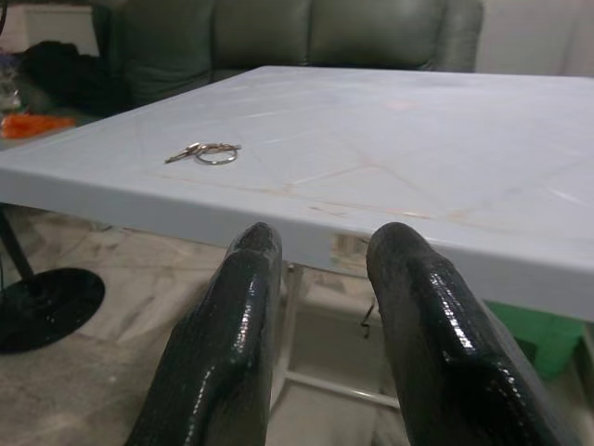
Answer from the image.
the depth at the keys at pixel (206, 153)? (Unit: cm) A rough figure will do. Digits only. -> 38
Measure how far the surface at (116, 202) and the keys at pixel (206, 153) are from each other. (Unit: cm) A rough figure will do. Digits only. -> 11
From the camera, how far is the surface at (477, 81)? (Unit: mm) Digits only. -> 772
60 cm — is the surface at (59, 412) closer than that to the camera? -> no
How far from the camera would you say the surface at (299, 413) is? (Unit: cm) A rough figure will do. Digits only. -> 89
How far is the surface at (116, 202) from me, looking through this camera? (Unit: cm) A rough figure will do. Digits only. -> 31
